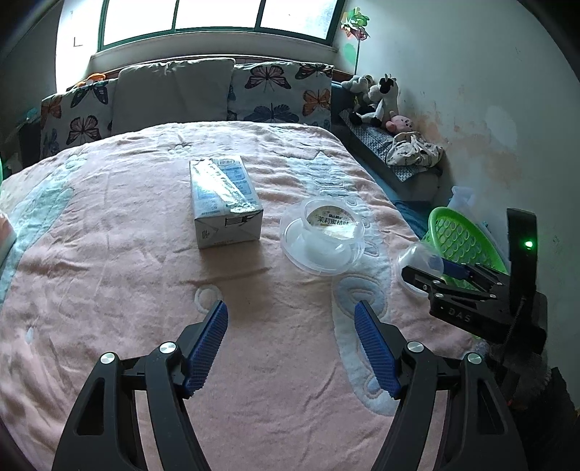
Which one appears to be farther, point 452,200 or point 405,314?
point 452,200

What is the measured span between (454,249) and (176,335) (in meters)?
0.534

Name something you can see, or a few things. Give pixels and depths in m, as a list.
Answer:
- carton (223, 199): 0.198 m
- cup (326, 232): 0.229 m

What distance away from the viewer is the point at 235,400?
0.426 feet

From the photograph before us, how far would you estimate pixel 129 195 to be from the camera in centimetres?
23.5

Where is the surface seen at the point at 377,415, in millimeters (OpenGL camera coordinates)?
(74, -141, -136)

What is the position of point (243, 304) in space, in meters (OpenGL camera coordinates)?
(-0.039, -0.049, -0.182)

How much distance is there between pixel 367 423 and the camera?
0.428 ft

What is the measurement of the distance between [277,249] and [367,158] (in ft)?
3.608

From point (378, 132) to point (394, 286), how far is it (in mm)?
1096

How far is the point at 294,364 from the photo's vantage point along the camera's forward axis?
6.21 inches

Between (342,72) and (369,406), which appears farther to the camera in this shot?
(342,72)

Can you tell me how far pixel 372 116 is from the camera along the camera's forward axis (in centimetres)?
102.2

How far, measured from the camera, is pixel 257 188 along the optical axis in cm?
28.5

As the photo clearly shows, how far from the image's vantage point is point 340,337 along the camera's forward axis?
180 millimetres

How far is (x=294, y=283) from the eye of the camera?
20.6 cm

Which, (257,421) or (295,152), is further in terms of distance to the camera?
(295,152)
